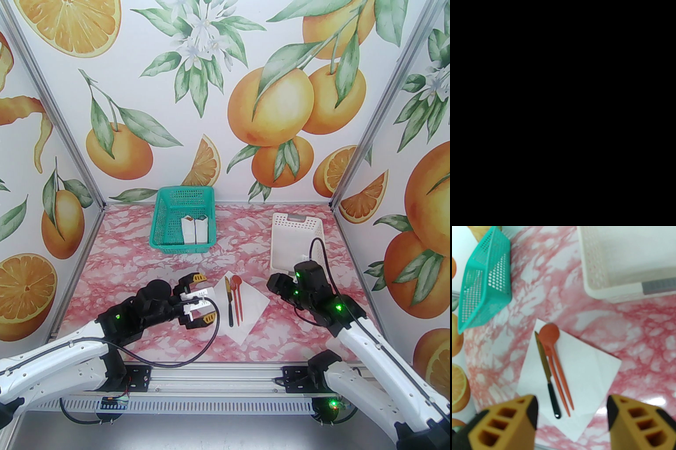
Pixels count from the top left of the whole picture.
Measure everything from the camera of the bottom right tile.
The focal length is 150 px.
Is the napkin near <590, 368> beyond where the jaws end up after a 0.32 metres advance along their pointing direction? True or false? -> False
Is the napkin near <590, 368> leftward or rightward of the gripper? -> The answer is right.
